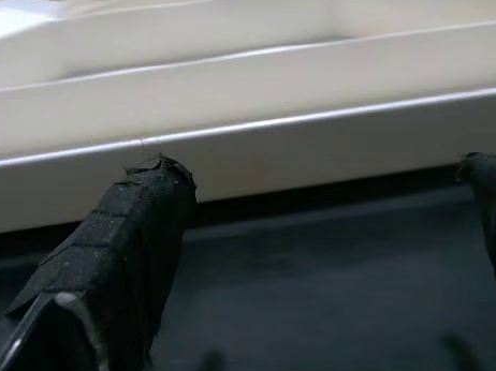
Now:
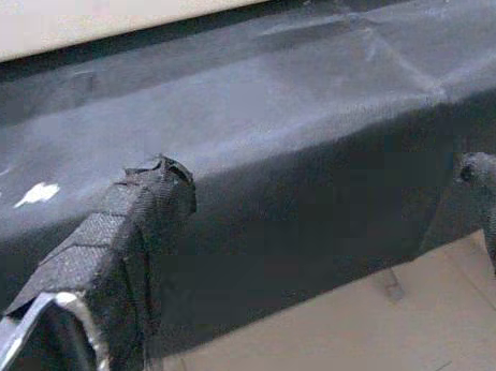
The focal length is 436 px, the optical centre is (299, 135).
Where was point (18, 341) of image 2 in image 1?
on the gripper
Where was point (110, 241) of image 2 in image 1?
on the gripper
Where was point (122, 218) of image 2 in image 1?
on the gripper
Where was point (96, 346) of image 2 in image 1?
on the gripper
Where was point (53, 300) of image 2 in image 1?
on the gripper
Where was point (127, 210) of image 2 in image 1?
on the gripper
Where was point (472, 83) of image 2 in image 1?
out of view
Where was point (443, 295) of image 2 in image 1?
out of view
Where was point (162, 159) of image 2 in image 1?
on the gripper
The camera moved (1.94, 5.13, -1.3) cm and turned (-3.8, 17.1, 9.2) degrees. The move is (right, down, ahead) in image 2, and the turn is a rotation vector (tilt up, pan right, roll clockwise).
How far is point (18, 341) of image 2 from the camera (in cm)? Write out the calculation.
In image 1: it moves with the camera, so can't triangulate
Estimated depth ≈ 5.6 cm
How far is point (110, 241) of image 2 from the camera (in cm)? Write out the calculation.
In image 1: it moves with the camera, so can't triangulate
Estimated depth ≈ 6.9 cm
